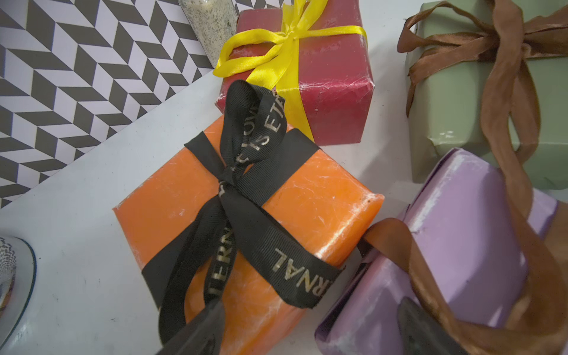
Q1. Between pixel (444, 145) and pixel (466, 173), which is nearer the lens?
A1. Pixel (466, 173).

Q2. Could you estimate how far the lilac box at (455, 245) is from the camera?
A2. 10.5 cm.

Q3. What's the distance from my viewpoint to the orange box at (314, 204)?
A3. 11.2 cm.

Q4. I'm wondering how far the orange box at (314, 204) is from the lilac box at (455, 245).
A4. 7.7 cm.

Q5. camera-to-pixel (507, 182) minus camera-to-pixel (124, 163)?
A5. -16.6 cm.

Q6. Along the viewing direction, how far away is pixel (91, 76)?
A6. 25.5 cm.

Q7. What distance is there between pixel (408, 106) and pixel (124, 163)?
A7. 37.1 cm.

